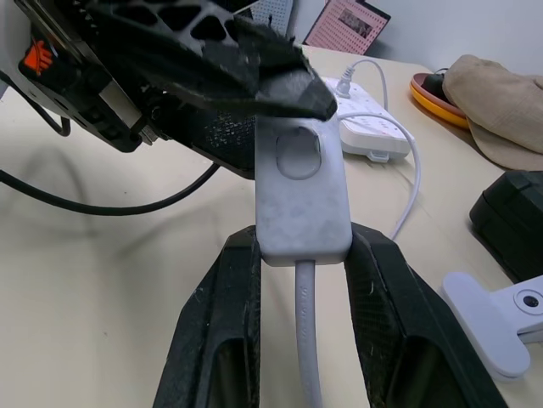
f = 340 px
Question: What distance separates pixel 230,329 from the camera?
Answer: 6.1 cm

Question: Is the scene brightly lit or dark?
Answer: Brightly lit

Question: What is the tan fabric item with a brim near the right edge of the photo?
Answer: A cap

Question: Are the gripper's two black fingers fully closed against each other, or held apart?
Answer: Held apart

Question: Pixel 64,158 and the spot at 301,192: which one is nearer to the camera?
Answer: the spot at 301,192

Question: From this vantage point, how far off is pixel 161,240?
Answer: 22.2 cm

